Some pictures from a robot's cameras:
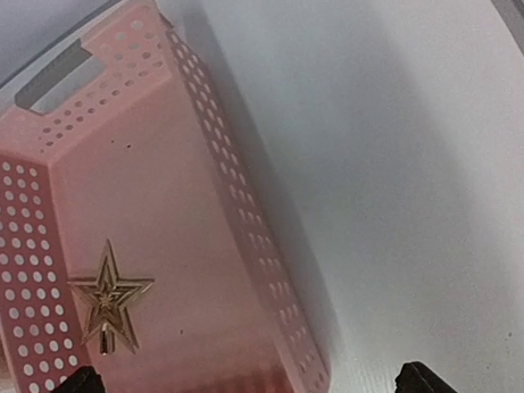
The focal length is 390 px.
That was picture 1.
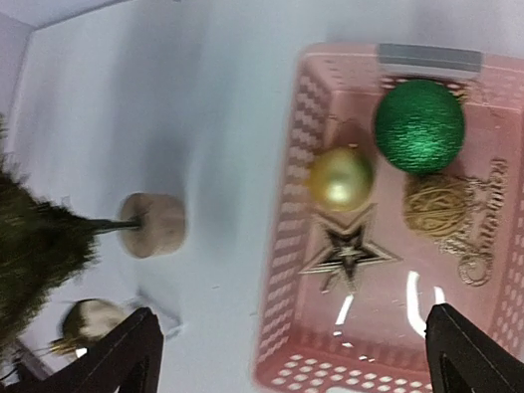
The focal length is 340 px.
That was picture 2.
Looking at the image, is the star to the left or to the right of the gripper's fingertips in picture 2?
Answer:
right
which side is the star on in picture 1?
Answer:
left
